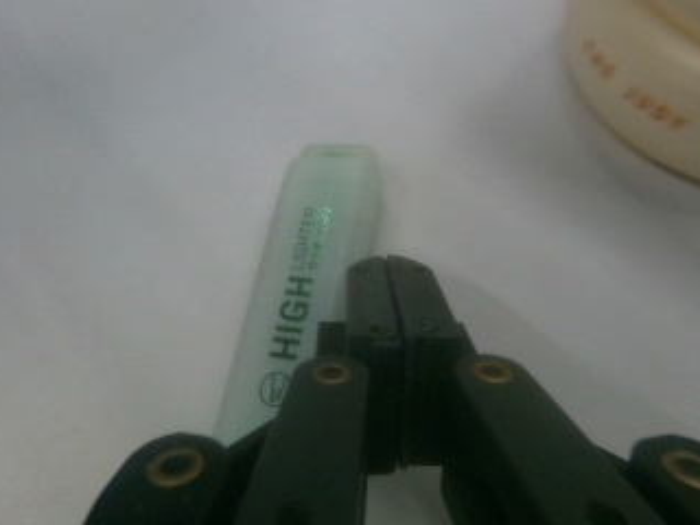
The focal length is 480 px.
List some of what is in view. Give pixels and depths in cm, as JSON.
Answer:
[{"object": "cream ringed pen cup", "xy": [696, 99], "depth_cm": 9.8}, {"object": "green highlighter", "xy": [302, 296], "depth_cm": 9.3}]

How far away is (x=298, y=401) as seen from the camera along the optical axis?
62 mm

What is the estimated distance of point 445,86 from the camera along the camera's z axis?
0.14 meters

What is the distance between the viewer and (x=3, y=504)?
4.12 inches

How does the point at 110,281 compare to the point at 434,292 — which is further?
the point at 110,281

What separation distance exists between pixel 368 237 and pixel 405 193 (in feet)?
0.10

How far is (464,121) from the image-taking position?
136mm

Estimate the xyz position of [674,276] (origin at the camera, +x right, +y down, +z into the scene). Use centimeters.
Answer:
(7.4, 0.3, 10.8)

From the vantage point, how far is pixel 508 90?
139 mm

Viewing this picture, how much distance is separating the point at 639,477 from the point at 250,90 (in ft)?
0.47

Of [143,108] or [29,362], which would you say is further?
[143,108]

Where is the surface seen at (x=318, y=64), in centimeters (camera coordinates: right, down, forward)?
(-1.0, -6.5, 15.4)

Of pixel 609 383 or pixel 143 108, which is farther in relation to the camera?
pixel 143 108

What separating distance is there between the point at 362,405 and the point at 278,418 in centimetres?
1.1

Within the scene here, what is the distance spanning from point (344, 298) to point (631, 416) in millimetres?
63

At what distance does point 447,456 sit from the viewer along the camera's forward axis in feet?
0.24

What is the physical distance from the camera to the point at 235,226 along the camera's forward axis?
0.427 ft

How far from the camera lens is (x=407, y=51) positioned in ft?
0.50
